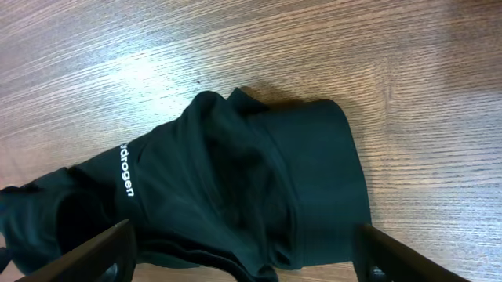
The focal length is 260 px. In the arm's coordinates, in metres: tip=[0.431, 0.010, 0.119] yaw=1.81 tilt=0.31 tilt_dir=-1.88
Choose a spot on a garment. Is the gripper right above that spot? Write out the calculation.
Garment: pixel (259, 180)
Spot straight below the gripper: (285, 151)
Gap right in the image ≈ -0.020 m
Gap up in the image ≈ -0.026 m
Image right, in the arm's axes = (cos(yaw), sin(yaw)) = (cos(1.81), sin(1.81)) = (-0.237, 0.972)
Image up, in the arm's axes = (-sin(yaw), cos(yaw)) = (-0.972, -0.237)
Move = gap right × image right + gap up × image up = -0.020 × (-0.237, 0.972) + (-0.026) × (-0.972, -0.237) = (0.030, -0.013) m
Goal = tip + move = (0.431, 0.010) + (0.030, -0.013) = (0.461, -0.003) m
Distance to move = √(0.030² + (-0.013)²) = 0.033 m
Lined up (within 0.02 m)? 0.033 ≥ 0.02, so no
